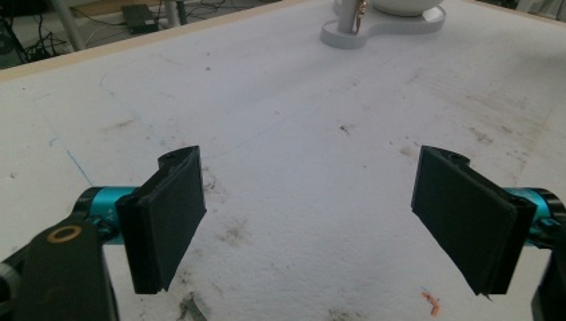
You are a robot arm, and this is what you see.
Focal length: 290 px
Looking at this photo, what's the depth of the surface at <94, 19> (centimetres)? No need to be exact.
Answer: It's 203 centimeters away.
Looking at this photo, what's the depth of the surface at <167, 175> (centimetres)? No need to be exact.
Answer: It's 8 centimeters away.
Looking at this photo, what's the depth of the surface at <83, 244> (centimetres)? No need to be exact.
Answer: It's 6 centimeters away.
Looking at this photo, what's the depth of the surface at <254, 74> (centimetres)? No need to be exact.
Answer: It's 30 centimeters away.
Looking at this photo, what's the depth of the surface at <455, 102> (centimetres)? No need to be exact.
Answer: It's 28 centimeters away.
